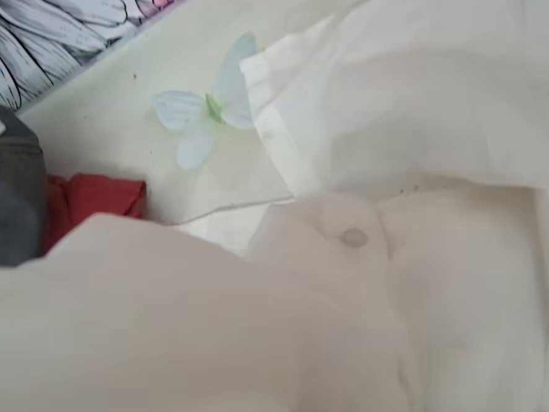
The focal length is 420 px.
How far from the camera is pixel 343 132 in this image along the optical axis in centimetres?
27.5

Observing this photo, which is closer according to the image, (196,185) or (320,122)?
(320,122)

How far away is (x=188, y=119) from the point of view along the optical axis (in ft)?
1.163

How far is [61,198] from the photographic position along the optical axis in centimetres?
34.8

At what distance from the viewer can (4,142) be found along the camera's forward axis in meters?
0.297

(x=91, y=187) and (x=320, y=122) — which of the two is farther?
(x=91, y=187)

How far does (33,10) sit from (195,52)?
16.5 centimetres

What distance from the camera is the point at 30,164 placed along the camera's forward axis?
1.013 feet

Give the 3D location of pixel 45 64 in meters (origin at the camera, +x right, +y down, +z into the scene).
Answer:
(-0.242, -0.137, 0.455)

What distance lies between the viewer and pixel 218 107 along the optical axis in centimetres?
34.4

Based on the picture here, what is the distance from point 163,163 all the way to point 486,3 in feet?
0.817

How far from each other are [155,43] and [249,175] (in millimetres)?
170

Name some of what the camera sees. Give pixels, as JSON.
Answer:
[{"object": "buttoned cuff", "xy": [353, 237]}]

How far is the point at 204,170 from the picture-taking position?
0.333m

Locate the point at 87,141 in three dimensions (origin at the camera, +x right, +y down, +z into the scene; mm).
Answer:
(-176, -54, 399)

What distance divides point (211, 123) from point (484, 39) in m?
0.199

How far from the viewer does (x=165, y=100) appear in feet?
1.218
